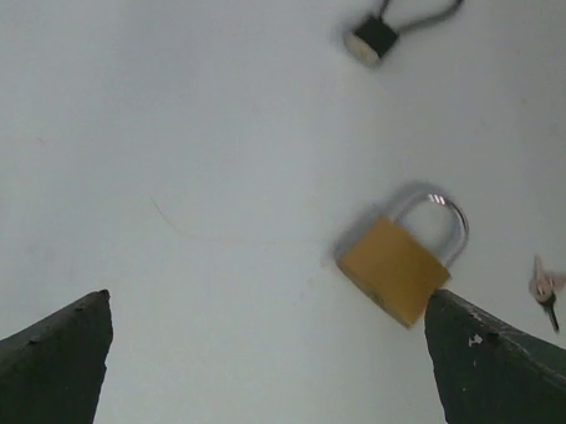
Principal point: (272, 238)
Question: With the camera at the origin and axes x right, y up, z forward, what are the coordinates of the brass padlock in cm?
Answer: 8.4, -2.1, 36.9

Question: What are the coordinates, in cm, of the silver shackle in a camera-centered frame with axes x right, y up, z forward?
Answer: 11.6, 3.4, 41.0

